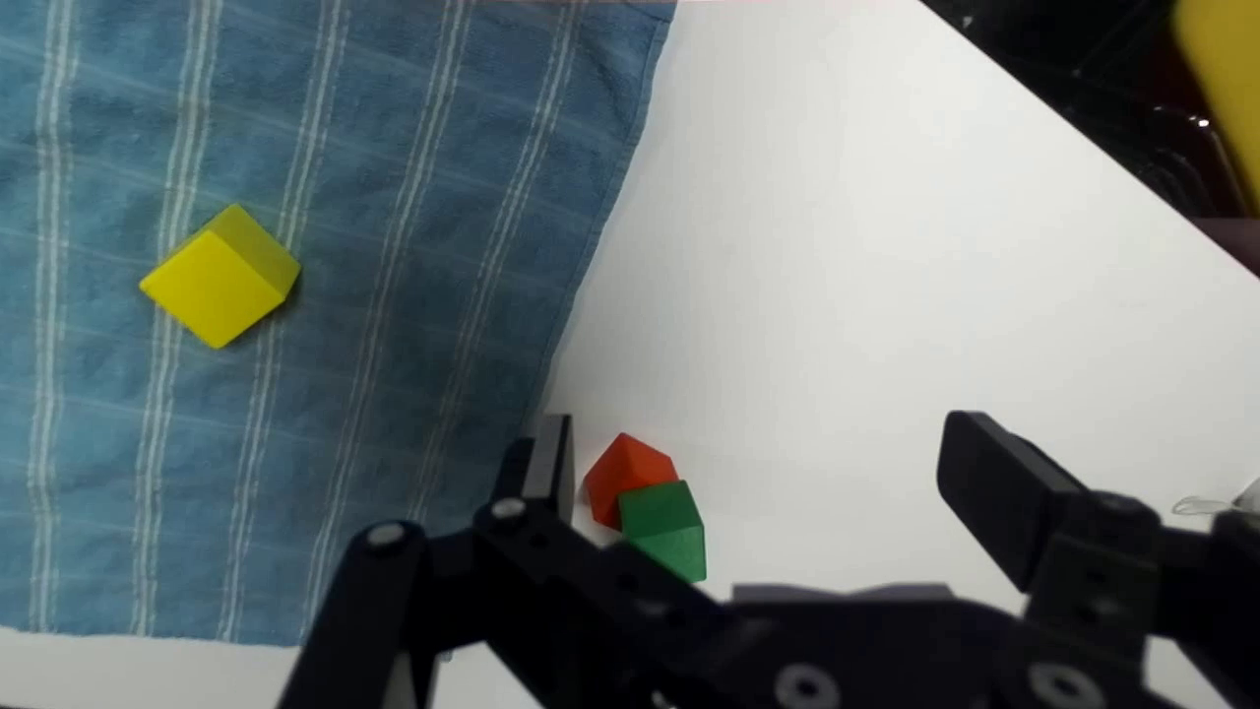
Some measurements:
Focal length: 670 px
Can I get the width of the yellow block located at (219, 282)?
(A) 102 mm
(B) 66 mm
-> B
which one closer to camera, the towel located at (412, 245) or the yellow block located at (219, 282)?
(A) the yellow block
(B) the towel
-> A
